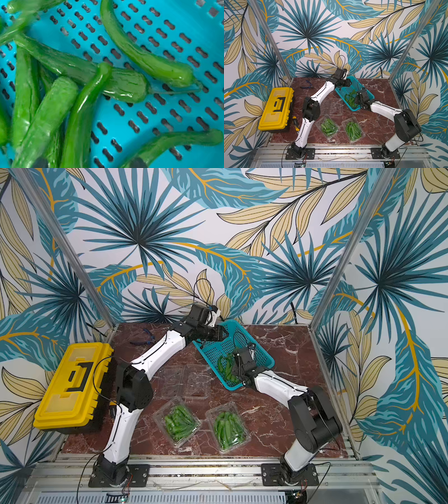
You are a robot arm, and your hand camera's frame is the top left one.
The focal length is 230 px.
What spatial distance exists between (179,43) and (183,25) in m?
0.013

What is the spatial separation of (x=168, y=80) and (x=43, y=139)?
0.305ft

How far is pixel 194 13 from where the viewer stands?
18.1cm

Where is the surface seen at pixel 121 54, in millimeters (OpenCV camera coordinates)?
(7, -23, 192)

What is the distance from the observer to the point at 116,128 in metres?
0.189

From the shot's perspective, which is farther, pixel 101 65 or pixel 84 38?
pixel 84 38

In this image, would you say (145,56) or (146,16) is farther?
(146,16)

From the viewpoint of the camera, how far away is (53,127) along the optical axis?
16.5cm

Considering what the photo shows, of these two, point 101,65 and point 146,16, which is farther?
point 146,16

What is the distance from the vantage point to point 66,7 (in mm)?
202

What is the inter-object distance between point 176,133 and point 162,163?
0.024 meters

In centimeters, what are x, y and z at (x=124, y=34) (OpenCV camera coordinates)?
(0.9, -3.7, 18.2)

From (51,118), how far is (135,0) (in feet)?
0.365

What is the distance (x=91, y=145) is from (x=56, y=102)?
4.5 centimetres

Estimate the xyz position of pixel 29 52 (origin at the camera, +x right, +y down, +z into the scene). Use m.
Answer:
(-0.067, -0.024, 0.181)

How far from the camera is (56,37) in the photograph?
20.1 centimetres

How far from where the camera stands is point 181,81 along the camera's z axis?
0.166 m

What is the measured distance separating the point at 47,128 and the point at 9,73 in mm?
70

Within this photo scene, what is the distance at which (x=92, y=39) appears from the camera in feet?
0.645

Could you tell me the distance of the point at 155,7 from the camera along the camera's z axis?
19.2 cm

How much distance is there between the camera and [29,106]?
17.5 cm
